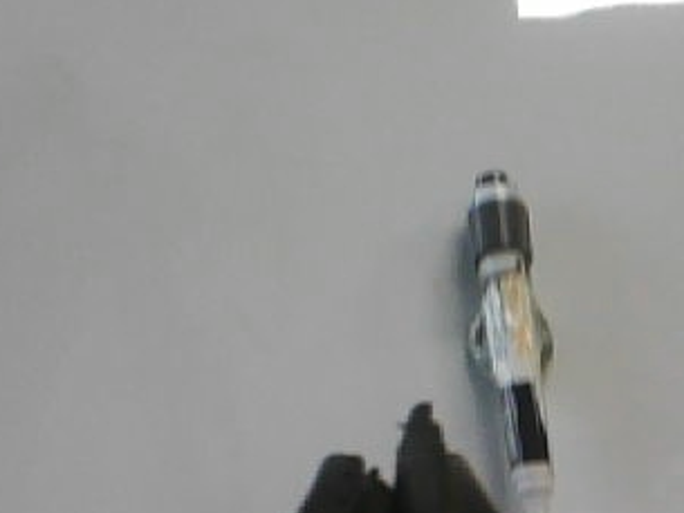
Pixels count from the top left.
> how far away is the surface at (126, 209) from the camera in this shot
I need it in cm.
44.3 cm
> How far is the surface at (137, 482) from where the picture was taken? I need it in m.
0.403 m
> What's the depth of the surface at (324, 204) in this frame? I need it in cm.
43.5 cm
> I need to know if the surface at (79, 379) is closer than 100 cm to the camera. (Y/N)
Y
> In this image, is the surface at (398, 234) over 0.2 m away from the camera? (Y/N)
Y
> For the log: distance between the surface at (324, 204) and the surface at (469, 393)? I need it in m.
0.095 m
